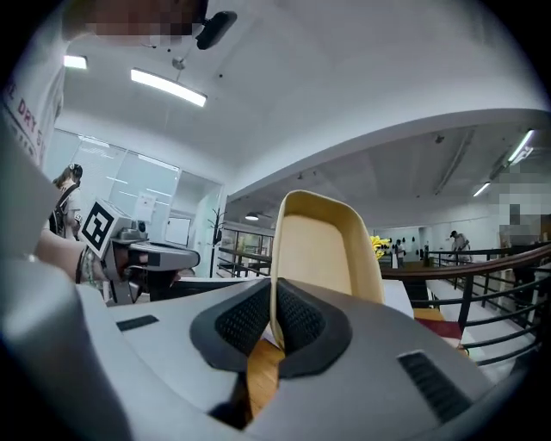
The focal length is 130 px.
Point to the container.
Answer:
(324, 245)

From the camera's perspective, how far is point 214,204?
2.224 metres

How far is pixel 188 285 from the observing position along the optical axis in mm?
279

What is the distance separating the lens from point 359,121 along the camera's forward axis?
835 mm

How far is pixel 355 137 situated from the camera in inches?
33.36
